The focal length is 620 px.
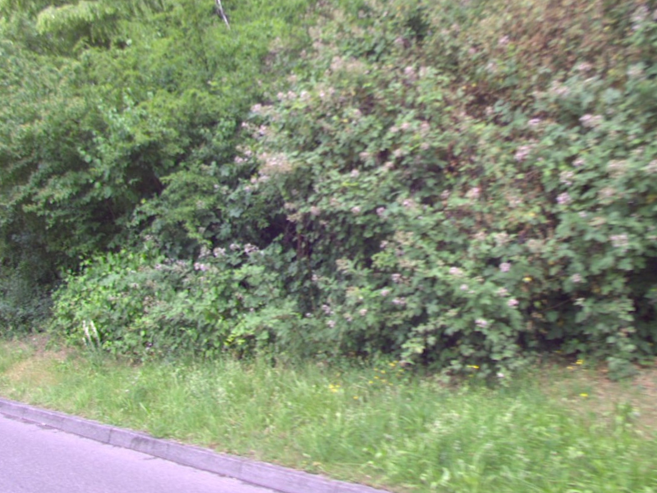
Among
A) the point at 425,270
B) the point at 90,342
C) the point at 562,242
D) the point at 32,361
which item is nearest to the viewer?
the point at 562,242

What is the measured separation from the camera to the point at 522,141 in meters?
5.79

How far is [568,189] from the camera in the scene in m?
5.43

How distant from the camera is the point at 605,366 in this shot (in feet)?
16.7

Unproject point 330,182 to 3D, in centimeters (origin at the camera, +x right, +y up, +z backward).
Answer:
(2, 64, -652)

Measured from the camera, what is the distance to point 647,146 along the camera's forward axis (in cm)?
477

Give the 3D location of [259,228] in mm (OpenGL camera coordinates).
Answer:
(-951, 231, -8659)

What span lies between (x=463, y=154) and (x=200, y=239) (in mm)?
3677

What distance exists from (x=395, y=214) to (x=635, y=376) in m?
2.53

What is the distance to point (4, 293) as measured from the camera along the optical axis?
13.4 meters

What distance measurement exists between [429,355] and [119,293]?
196 inches

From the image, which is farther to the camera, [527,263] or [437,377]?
[437,377]

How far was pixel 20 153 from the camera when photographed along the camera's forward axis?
1039 cm

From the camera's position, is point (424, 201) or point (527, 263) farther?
point (424, 201)

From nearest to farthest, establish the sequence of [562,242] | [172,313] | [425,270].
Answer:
[562,242] → [425,270] → [172,313]

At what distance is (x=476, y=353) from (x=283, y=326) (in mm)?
1913

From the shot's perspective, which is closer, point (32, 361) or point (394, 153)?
point (394, 153)

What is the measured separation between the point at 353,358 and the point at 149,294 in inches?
131

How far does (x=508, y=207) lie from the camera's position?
5.61m

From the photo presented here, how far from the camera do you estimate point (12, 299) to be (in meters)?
13.1

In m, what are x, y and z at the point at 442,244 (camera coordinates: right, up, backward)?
(1.05, 0.02, -5.76)

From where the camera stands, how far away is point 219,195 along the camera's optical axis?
8.56m

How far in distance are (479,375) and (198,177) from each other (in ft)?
15.4
